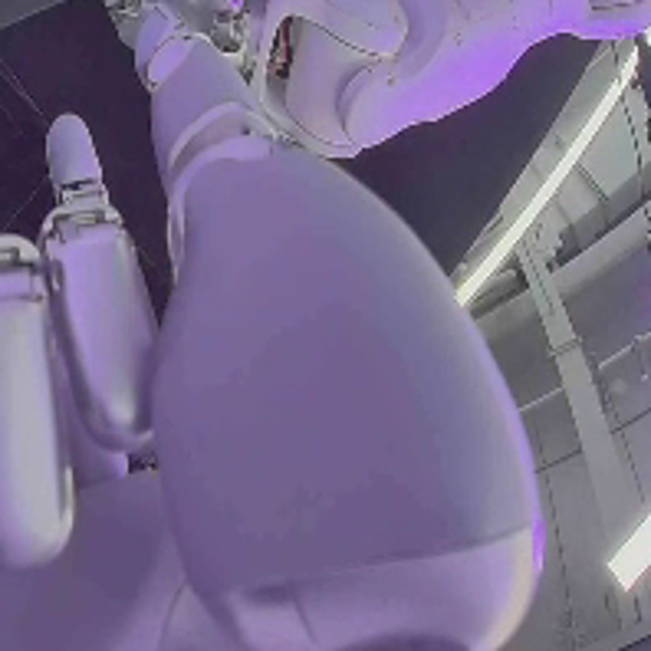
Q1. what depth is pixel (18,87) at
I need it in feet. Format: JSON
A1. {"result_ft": 2}

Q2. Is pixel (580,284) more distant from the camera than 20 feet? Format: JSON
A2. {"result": false}

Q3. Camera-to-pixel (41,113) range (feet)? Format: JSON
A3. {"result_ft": 2}

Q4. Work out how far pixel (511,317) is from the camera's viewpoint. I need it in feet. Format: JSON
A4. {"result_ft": 10}

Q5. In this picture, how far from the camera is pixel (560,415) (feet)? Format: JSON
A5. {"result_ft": 9}

